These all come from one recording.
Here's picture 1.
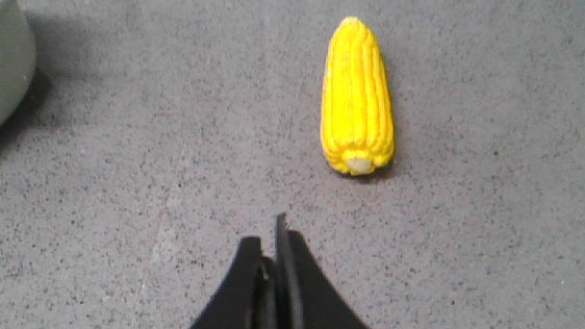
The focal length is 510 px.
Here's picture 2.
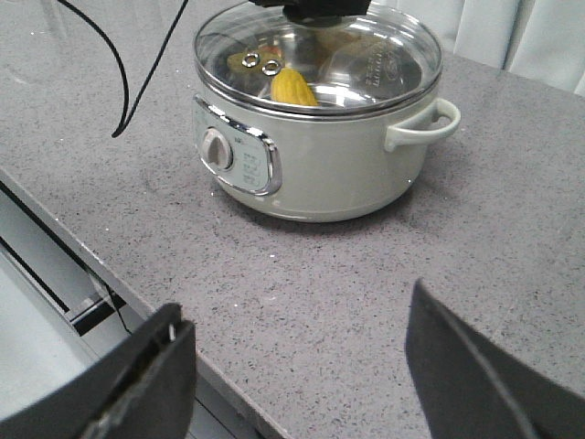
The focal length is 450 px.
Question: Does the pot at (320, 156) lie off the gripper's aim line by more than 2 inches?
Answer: No

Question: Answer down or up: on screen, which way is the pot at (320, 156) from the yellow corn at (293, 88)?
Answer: Down

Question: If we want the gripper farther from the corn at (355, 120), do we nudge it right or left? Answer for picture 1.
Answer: Left

